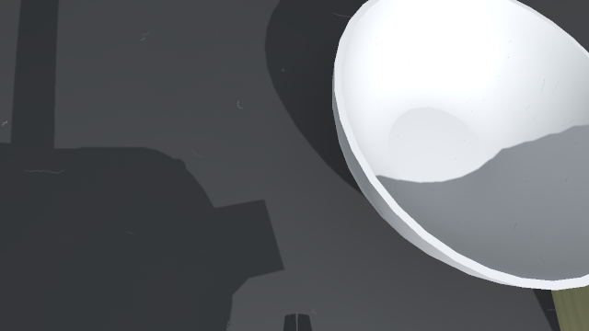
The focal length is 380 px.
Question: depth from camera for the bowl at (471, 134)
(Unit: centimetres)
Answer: 20.7

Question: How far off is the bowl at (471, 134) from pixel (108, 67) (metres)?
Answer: 0.187

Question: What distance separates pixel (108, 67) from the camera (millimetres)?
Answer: 179

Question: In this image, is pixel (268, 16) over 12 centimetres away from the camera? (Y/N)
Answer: Y

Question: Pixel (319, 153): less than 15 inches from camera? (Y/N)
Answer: Y

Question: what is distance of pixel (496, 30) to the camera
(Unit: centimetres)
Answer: 19.9

